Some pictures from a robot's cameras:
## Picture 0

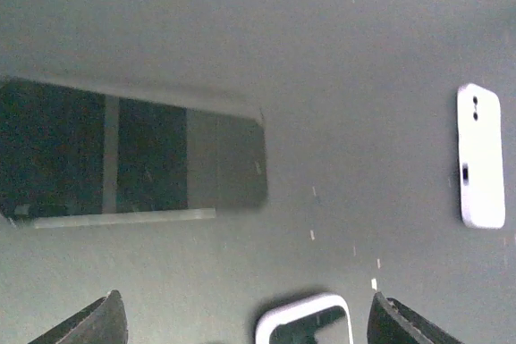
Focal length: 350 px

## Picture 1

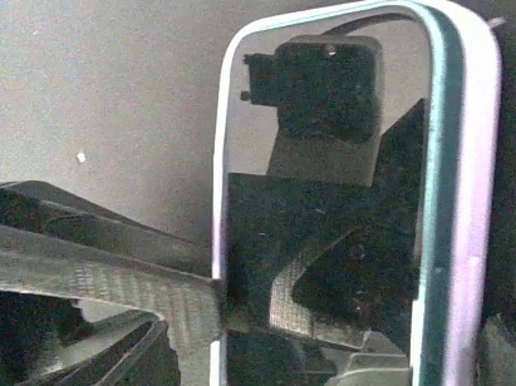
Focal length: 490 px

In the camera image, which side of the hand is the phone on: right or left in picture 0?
right

